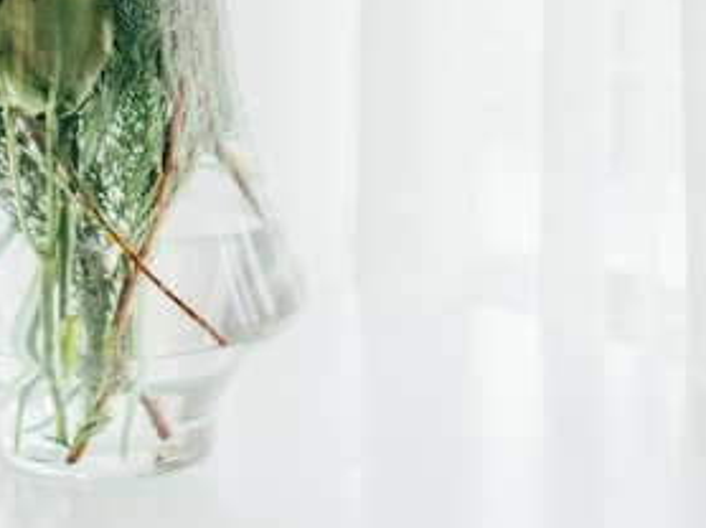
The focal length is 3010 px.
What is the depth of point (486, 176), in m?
1.688
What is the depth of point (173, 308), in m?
1.252
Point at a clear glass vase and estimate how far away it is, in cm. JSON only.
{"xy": [100, 156], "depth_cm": 123.9}
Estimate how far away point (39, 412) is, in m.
1.280
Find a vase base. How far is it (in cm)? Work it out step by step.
Position in the image: (110, 455)
Opposite edges: (8, 465), (212, 448)
Apparent size = sqrt((212 - 8)^2 + (465 - 448)^2) = 205 px
True size: about 8.7 cm
Depth = focal length * true size / apparent size = 3010 * 8.7 / 205 = 127.7 cm
